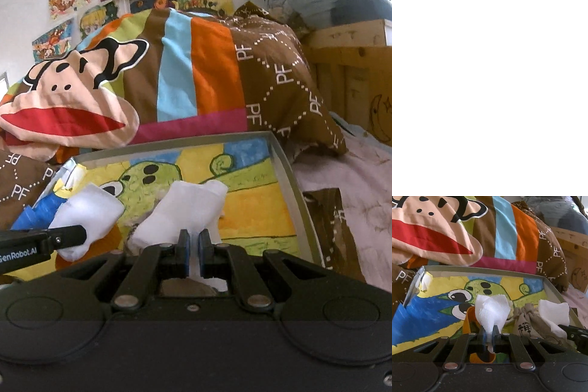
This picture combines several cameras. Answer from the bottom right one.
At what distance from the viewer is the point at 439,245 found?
27.8cm

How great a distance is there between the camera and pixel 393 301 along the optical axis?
8.19 inches

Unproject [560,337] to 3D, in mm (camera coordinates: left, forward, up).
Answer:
(-105, 161, -63)

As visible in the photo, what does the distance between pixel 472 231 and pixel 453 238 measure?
0.056m

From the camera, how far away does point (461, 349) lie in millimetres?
75

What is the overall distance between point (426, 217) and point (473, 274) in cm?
19.8

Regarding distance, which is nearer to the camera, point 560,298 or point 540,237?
point 560,298

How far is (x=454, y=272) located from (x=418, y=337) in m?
0.189

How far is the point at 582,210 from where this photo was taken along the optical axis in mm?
683

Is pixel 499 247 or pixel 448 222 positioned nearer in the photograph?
pixel 448 222

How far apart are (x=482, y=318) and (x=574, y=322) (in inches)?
9.56

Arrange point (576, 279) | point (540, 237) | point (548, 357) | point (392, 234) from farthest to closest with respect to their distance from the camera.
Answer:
point (576, 279) → point (540, 237) → point (392, 234) → point (548, 357)

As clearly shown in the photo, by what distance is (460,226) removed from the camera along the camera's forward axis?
287mm

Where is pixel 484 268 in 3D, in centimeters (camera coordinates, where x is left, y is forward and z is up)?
(1.4, 32.7, 6.7)

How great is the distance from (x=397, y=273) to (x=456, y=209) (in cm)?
23.0

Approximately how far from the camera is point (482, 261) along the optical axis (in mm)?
318

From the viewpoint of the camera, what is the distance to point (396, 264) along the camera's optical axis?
24.3cm

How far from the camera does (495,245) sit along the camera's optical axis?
1.052 ft

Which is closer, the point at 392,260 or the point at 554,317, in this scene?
the point at 554,317

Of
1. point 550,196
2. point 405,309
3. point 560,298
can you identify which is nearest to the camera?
point 405,309

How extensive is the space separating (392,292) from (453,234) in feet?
0.652

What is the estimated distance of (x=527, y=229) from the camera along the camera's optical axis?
340 mm

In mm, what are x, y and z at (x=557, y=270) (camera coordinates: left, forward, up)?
(-212, 358, 74)
